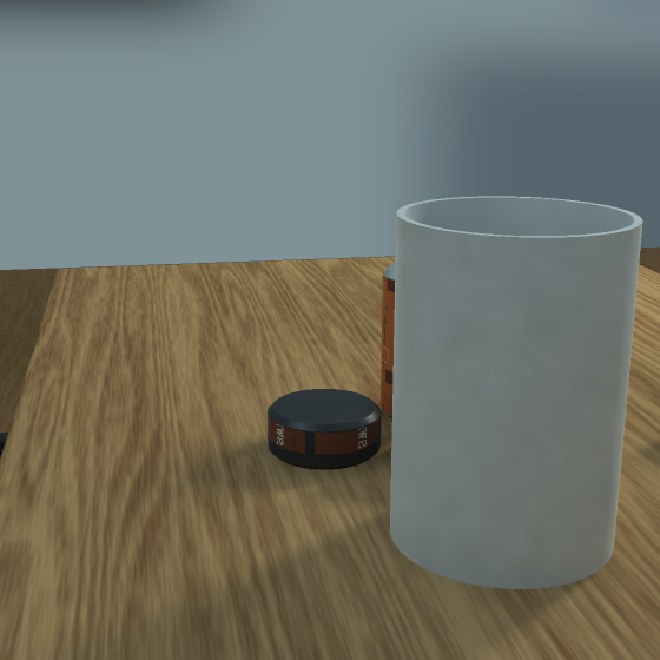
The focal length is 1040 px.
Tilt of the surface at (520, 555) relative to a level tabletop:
90 deg
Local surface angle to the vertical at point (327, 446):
0 deg
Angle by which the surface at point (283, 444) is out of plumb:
0 deg
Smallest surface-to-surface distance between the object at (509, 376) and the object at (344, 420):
0.064 metres
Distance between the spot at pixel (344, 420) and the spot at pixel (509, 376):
0.214 metres
